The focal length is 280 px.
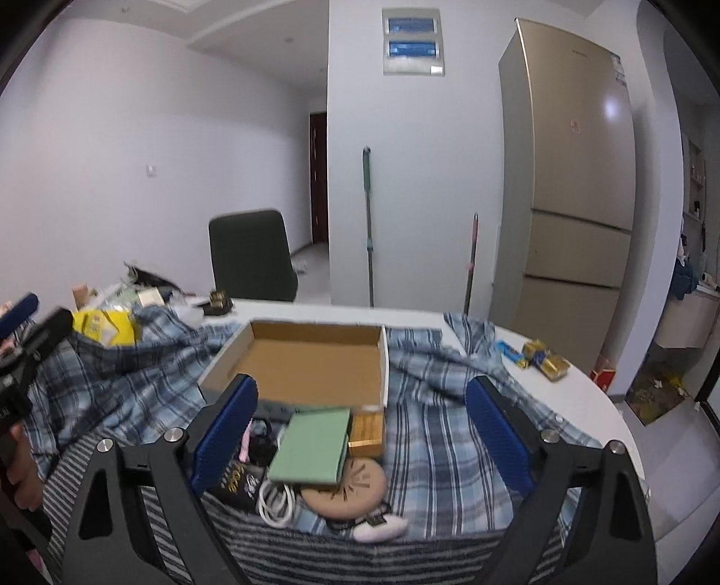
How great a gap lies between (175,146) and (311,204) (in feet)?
9.038

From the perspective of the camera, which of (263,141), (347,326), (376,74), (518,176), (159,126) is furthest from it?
(263,141)

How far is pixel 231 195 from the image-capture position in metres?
2.375

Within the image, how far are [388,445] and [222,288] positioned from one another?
1201 millimetres

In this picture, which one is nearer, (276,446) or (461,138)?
(276,446)

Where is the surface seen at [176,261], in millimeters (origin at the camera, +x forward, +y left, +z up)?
(1821, 1434, 304)

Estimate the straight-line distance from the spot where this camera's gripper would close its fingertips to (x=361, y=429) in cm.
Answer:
16.9

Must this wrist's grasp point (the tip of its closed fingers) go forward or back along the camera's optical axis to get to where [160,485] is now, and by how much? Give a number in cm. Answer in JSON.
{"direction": "back", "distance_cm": 8.5}

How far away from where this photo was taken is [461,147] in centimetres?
119.6

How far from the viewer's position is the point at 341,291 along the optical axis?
5.515ft

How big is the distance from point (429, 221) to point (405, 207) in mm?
148

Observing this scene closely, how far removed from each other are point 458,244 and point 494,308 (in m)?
0.399

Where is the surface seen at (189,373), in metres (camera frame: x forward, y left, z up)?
(0.384, 0.279, -0.121)

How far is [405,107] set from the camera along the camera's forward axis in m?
1.182

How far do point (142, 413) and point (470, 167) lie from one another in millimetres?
1544

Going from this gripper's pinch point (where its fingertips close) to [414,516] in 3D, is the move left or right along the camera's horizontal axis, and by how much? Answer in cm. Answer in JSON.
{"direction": "right", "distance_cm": 5.1}

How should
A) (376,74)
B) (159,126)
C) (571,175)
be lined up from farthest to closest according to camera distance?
(159,126) → (376,74) → (571,175)

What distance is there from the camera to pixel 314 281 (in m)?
3.097

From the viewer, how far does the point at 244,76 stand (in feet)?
6.565

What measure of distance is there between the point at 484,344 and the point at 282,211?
3.434m

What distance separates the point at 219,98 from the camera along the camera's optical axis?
1821 millimetres

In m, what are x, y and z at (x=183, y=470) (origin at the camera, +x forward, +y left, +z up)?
(0.054, 0.048, -0.047)

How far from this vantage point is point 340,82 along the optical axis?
1185 mm

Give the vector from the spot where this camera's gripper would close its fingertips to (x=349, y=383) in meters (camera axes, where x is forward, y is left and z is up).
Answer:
(0.254, 0.014, -0.083)

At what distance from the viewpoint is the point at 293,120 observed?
3.222 metres

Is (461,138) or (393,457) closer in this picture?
(393,457)
